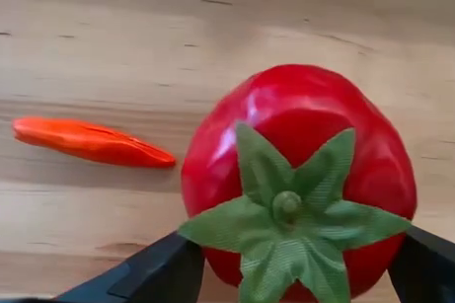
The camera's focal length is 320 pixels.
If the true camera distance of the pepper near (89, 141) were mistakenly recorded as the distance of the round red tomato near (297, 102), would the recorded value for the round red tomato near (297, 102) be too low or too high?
too high
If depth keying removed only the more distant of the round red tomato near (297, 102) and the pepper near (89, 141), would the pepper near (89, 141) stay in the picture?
no
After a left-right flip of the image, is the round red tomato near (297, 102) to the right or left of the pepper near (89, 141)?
left
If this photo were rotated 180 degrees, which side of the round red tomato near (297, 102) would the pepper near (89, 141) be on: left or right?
right
